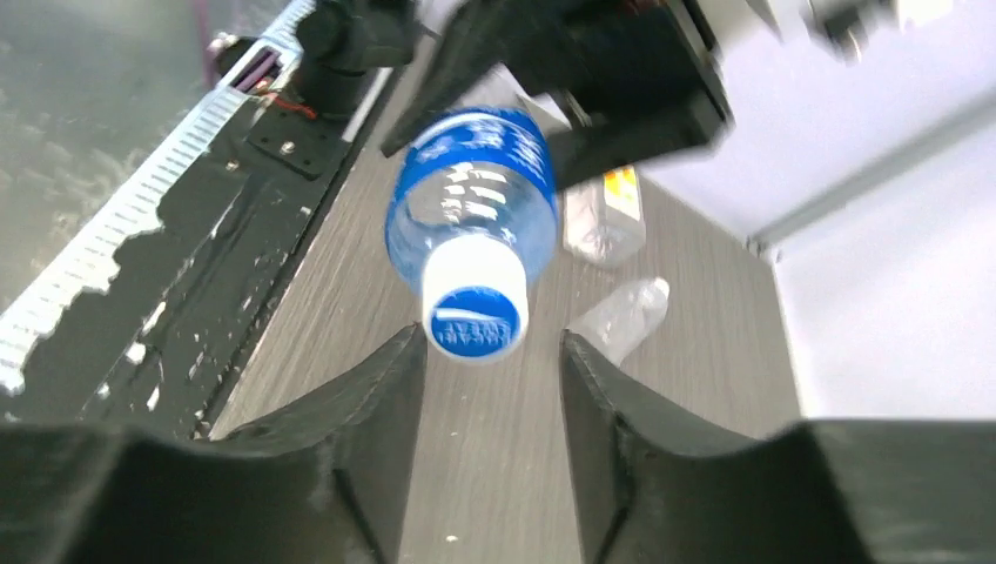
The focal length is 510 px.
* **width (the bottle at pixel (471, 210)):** 6.0 centimetres
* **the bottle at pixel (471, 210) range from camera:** 15.8 centimetres
